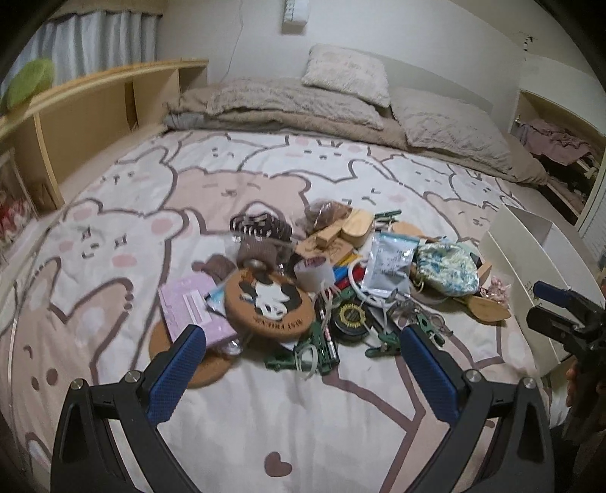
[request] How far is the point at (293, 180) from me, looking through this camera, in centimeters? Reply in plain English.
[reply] About 50.6 centimeters from the camera.
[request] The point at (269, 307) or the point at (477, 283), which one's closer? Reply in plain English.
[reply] The point at (269, 307) is the nearer one.
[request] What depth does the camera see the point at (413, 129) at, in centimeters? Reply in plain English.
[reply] It's roughly 75.9 centimeters from the lens.
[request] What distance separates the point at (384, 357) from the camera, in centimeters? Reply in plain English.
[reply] I'd say 23.1 centimeters.
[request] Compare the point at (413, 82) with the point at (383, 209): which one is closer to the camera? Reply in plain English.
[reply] The point at (383, 209) is closest.
